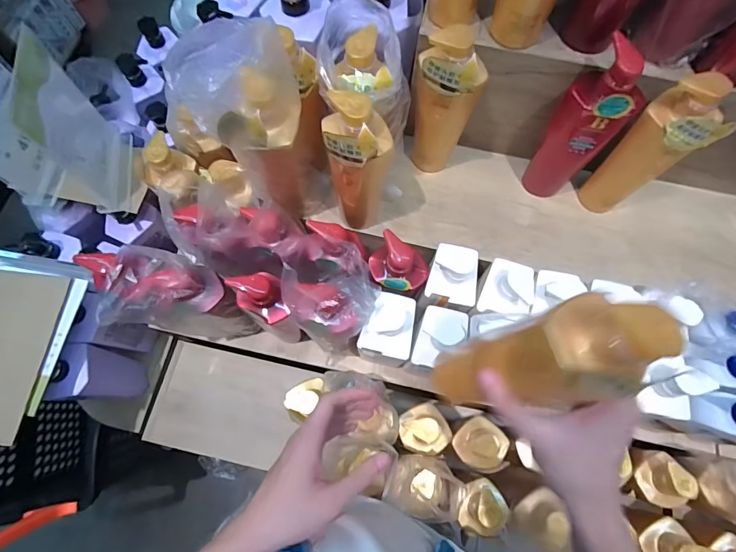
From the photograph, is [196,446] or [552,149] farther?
[196,446]

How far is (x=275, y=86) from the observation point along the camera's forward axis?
436 millimetres

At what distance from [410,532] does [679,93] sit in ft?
1.914

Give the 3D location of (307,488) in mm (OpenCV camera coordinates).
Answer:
(-53, 189, 369)

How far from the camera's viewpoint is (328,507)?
36.2cm

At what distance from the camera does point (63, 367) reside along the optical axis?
0.626 metres

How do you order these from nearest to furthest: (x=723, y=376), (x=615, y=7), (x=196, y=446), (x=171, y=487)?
1. (x=615, y=7)
2. (x=723, y=376)
3. (x=196, y=446)
4. (x=171, y=487)

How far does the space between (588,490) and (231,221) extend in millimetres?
493

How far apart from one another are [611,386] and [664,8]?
44.4 cm

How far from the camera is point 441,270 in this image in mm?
573

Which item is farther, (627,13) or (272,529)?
(627,13)

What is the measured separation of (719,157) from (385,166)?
0.512 m

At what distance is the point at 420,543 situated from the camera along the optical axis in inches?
17.46

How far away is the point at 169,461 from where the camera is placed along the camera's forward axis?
1432mm

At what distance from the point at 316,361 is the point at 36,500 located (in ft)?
3.270

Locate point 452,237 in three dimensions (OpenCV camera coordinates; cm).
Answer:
(13.2, -6.1, 65.1)

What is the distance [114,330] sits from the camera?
2.231 feet

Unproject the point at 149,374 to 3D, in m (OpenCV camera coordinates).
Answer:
(-0.437, 0.197, 0.831)

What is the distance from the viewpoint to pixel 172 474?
1432 millimetres

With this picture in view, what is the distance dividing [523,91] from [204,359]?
2.441 feet

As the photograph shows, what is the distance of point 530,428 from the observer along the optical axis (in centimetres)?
32.6

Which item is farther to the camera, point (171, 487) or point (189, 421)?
point (171, 487)

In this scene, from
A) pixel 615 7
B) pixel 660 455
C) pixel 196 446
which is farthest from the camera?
pixel 196 446
